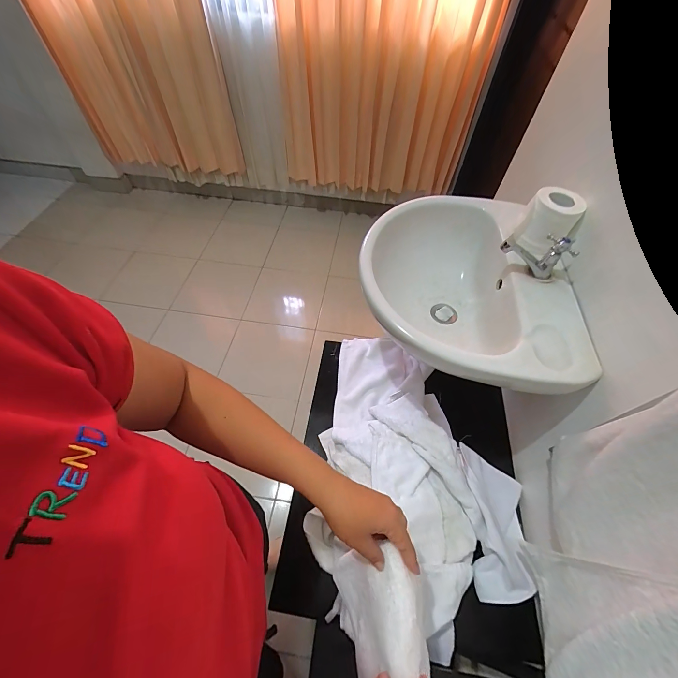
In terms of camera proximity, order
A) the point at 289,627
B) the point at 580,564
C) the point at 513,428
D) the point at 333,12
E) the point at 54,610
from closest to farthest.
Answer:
the point at 54,610, the point at 580,564, the point at 513,428, the point at 289,627, the point at 333,12

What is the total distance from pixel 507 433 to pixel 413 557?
0.488 metres

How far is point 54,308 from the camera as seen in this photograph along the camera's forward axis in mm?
188

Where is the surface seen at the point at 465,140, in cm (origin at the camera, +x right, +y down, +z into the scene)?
(67.0, -105.5, 163.8)

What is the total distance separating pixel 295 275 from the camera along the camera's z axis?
1.968 m

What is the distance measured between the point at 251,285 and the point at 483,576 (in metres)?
1.778

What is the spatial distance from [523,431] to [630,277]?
0.379 meters

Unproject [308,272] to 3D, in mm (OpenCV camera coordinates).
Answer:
(-195, -423, 1965)

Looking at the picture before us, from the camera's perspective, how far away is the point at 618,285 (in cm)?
52.5

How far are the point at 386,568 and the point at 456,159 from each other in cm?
198.4

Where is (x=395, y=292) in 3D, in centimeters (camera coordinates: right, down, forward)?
(13.9, -11.5, 76.3)

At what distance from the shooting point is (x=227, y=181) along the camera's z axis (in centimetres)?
206.0

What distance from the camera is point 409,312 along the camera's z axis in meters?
0.751

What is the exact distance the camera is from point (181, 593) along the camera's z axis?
0.172m

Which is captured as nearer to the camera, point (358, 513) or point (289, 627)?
point (358, 513)

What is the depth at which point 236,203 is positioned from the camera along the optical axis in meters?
2.211

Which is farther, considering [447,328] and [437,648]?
[447,328]

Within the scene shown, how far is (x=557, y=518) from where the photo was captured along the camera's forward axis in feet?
1.655

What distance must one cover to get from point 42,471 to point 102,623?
7.4cm

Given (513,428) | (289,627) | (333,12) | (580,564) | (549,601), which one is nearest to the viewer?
(580,564)

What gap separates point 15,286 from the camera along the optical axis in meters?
0.169

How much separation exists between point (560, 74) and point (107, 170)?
2.585 m
